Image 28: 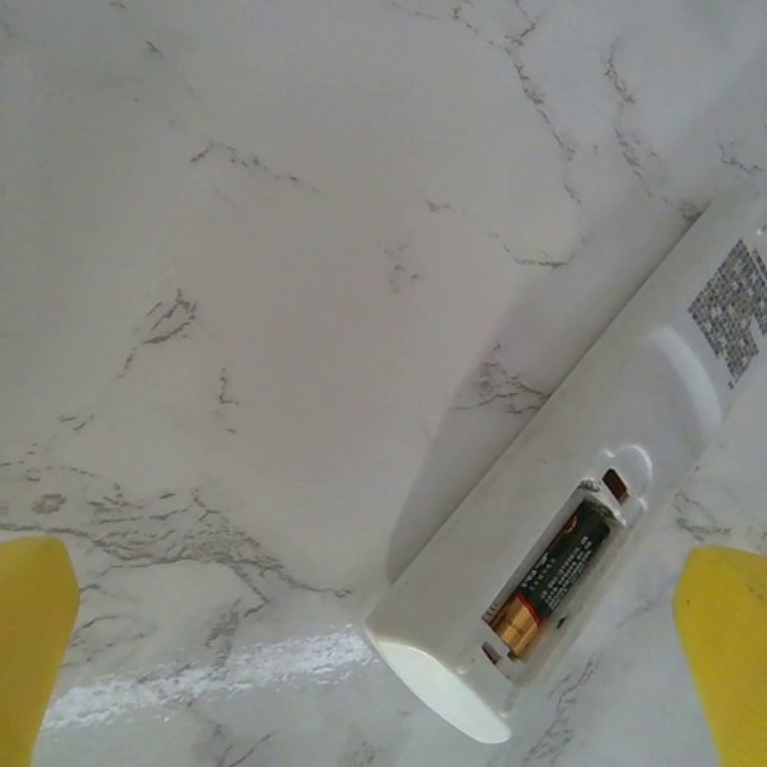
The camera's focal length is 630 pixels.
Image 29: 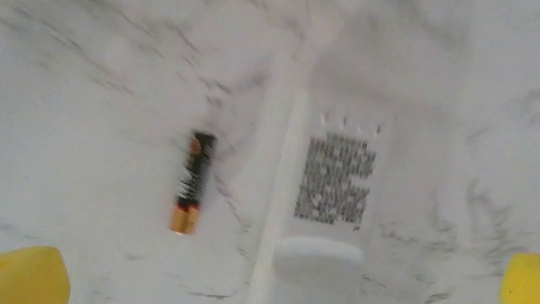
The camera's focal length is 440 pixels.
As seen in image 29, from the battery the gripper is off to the right.
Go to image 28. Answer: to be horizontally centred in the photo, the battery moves left.
